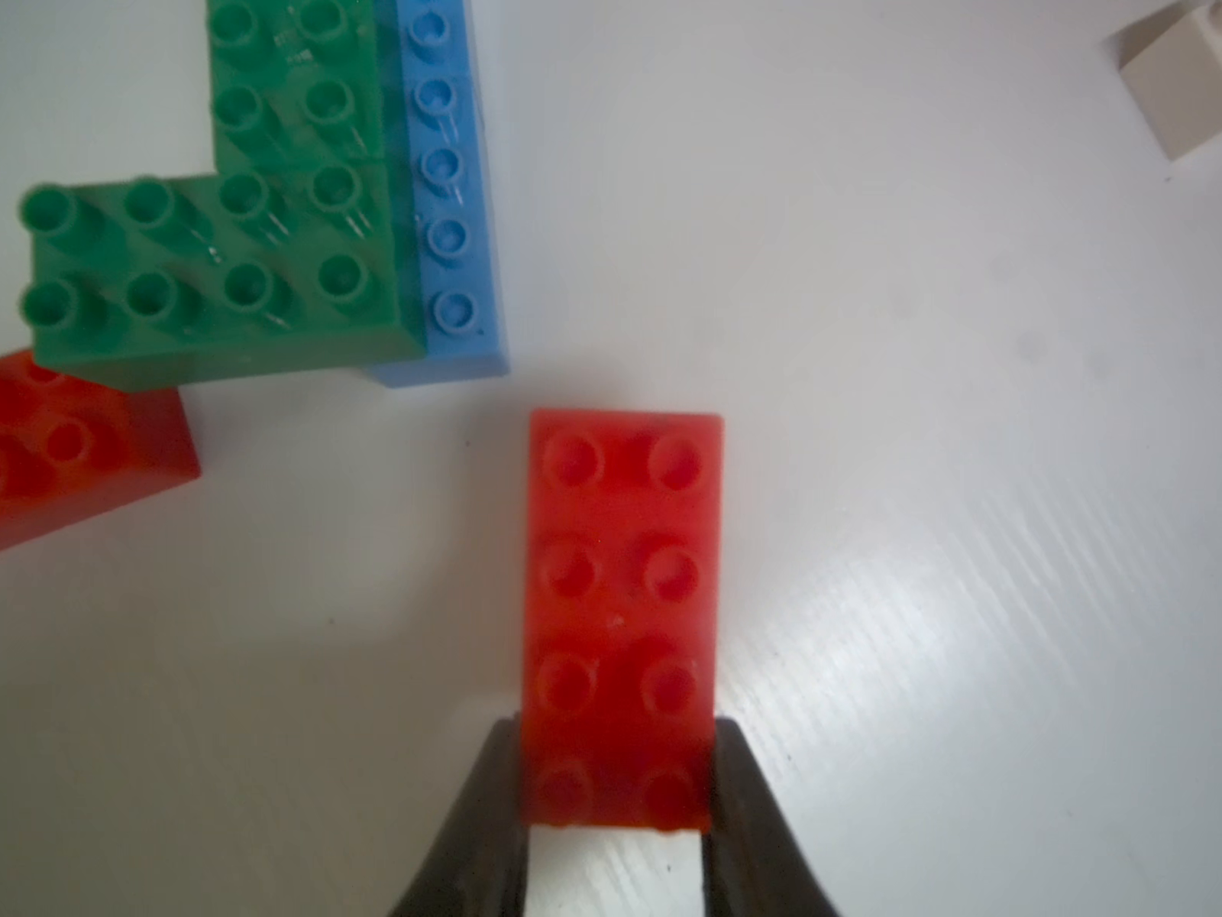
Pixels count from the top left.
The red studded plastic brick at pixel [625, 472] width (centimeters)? 3.1
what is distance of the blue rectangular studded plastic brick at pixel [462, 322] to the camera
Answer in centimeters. 11.4
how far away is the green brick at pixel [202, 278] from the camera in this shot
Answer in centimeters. 9.5
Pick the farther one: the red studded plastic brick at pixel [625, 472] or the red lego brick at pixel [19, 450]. red lego brick
